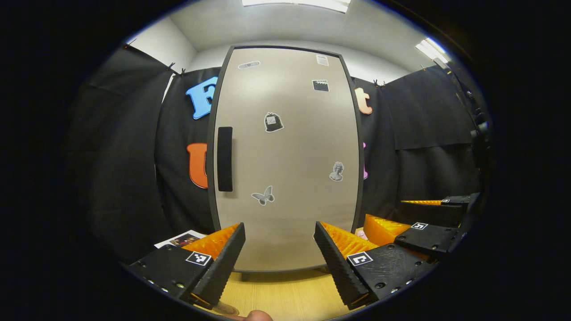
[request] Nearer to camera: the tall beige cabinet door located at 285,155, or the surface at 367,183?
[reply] The tall beige cabinet door located at 285,155.
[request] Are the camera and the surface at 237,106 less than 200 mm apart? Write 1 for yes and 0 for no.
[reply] 0
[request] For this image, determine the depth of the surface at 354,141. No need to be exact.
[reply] 342 mm.
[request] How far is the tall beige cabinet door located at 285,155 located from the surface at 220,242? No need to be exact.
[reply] 247 mm.
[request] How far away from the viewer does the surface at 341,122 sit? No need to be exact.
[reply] 338 mm.
